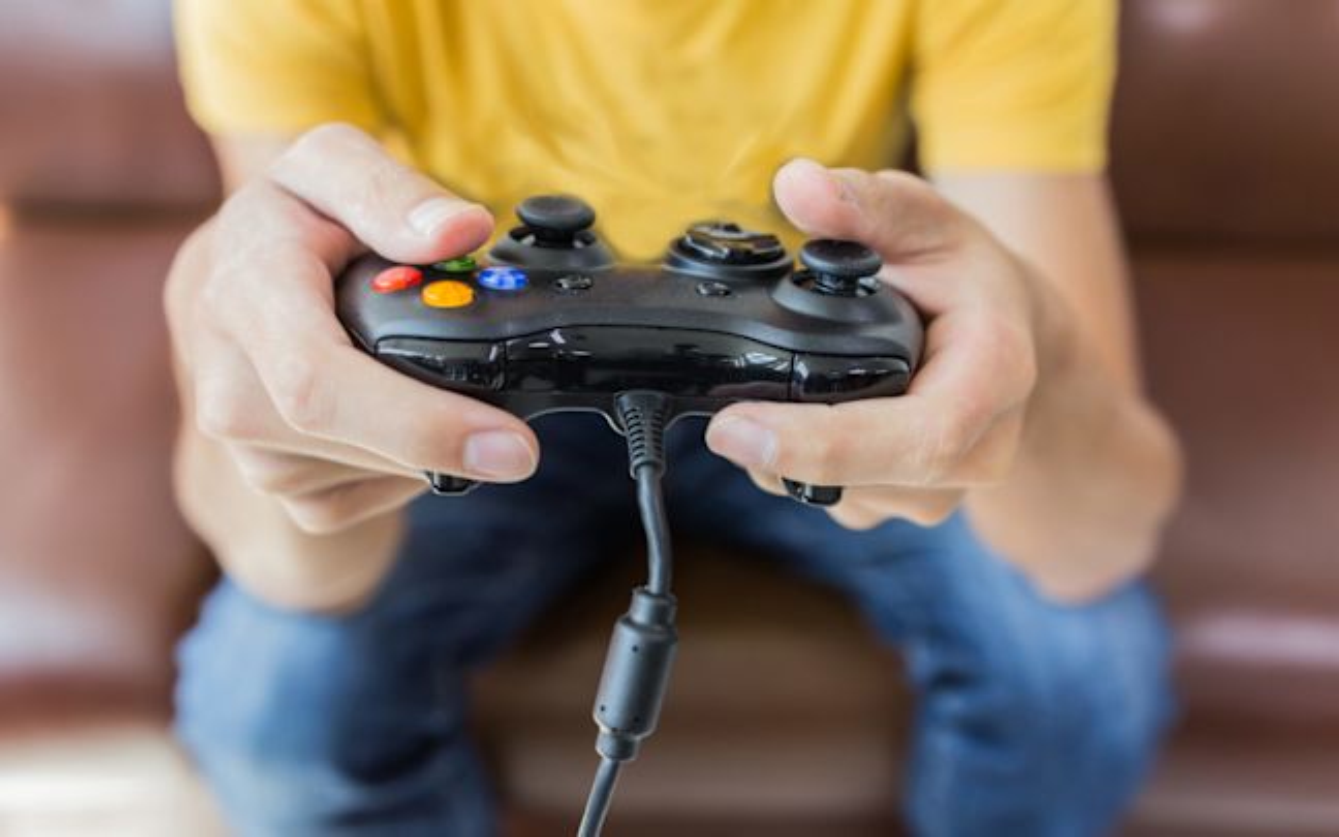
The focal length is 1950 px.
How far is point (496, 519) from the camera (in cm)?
73.6
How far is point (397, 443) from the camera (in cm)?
48.8
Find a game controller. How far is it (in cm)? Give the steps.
Position in the image: (635, 323)
Edge pixels: (337, 311), (920, 331)
Size in the image = sqrt((920 - 337)^2 + (331 - 311)^2) = 583 px
Physical size: about 15.4 cm
Distance from the camera = focal length * physical size / size in the image = 1950 * 15.4 / 583 = 51.5 cm
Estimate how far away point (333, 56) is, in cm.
71.5
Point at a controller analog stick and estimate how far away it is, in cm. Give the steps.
Position in the image: (839, 265)
Edge pixels: (800, 257), (875, 273)
Size in the image = sqrt((875 - 800)^2 + (273 - 257)^2) = 77 px
Physical size: about 2.1 cm
Distance from the camera = focal length * physical size / size in the image = 1950 * 2.1 / 77 = 53.2 cm
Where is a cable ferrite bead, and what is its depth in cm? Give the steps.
Position in the image: (635, 674)
Edge pixels: (614, 759), (656, 594)
Size in the image = sqrt((656 - 614)^2 + (759 - 594)^2) = 170 px
Physical size: about 4.1 cm
Distance from the camera = focal length * physical size / size in the image = 1950 * 4.1 / 170 = 47.0 cm
